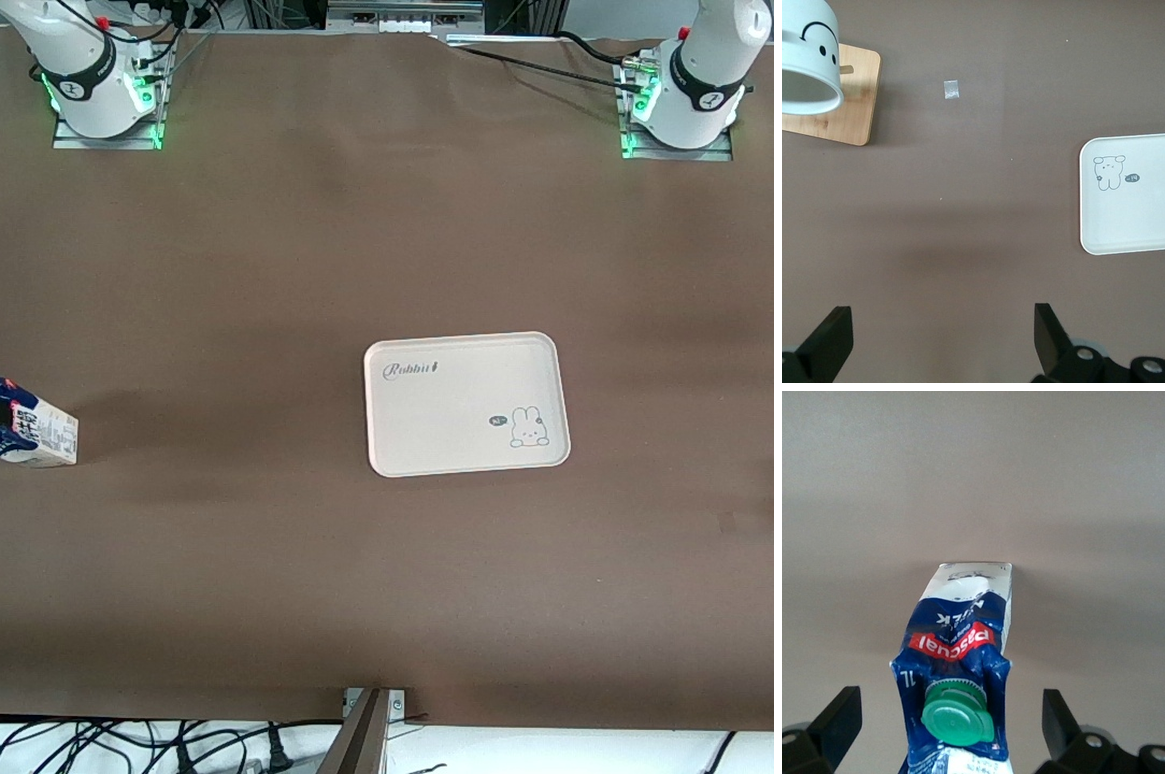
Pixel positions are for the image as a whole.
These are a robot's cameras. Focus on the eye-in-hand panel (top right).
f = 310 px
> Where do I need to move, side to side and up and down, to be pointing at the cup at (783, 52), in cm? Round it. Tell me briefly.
That's 13 cm left and 17 cm up.
